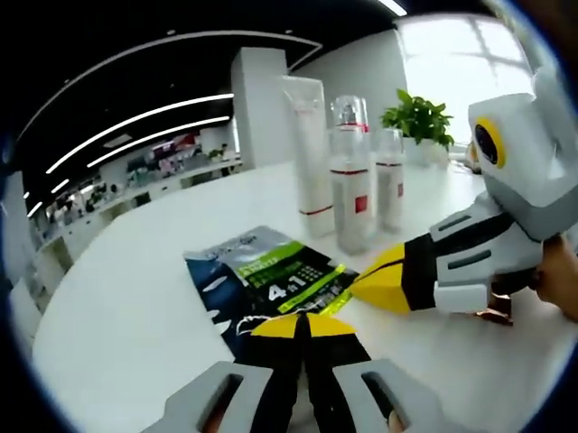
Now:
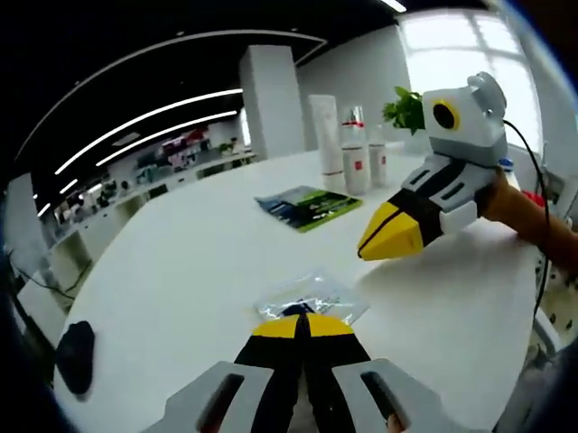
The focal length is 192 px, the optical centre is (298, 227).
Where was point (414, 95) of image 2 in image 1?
[418, 99]
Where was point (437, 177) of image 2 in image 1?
moved
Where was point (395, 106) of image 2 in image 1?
[396, 112]
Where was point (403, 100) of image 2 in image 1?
[406, 105]
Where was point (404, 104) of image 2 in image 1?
[407, 109]
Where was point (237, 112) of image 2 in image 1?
[229, 117]
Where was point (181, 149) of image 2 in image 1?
[172, 154]
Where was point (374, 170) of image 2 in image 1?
[383, 205]
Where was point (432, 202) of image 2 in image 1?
moved
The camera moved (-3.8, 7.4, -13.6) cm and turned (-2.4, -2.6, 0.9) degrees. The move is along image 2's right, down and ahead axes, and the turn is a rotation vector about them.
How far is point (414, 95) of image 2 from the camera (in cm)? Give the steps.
Match in image 1: (418, 99)
Lens distortion: too large to triangulate
Depth ≈ 70.1 cm
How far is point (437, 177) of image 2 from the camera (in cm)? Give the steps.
Match in image 1: it moved, so can't triangulate
Depth ≈ 12.9 cm
